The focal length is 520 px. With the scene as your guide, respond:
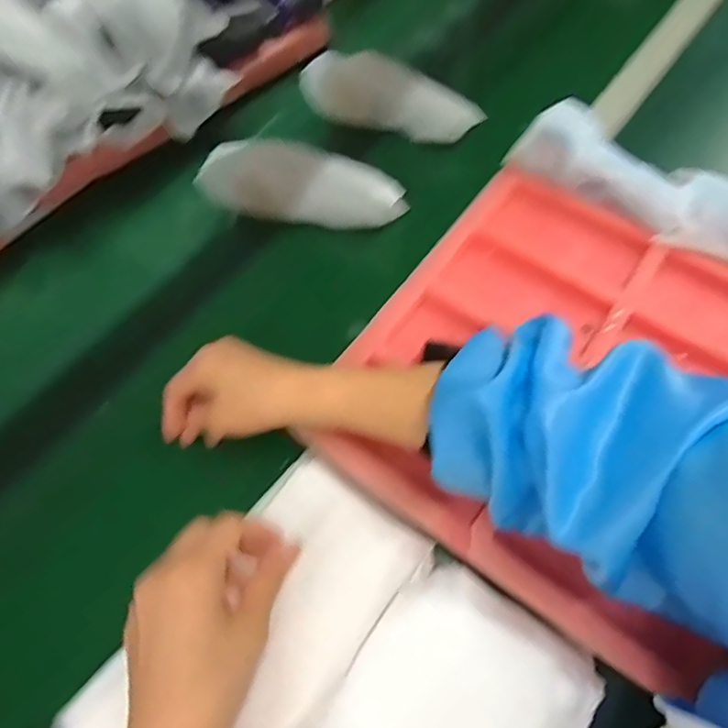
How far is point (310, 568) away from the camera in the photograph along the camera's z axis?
1.160 ft

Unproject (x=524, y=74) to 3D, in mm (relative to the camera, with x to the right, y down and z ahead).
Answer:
(230, -413, 749)

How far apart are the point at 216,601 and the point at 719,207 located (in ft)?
1.644

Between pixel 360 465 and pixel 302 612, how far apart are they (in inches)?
4.22

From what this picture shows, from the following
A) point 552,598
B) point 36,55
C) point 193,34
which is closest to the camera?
point 552,598

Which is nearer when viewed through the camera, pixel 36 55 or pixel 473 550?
pixel 473 550

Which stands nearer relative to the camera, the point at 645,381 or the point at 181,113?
the point at 645,381

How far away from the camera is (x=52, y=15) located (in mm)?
502

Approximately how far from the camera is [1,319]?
0.588m

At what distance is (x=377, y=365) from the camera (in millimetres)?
422

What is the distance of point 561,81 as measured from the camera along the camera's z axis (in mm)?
702

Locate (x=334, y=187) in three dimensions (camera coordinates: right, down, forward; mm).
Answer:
(-29, -170, 505)

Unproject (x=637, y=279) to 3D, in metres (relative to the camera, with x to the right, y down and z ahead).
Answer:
(0.246, -0.076, 0.471)

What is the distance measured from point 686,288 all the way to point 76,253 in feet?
2.108

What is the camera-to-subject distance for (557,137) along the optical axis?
49.3 cm

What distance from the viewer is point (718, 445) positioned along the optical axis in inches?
10.36

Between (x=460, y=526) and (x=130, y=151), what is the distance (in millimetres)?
510

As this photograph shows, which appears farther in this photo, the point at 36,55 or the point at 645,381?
the point at 36,55

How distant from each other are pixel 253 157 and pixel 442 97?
0.216m

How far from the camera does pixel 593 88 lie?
0.677 meters

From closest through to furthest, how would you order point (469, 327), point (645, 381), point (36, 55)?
point (645, 381)
point (469, 327)
point (36, 55)

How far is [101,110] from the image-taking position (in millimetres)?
524

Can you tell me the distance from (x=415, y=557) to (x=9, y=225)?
1.651 feet
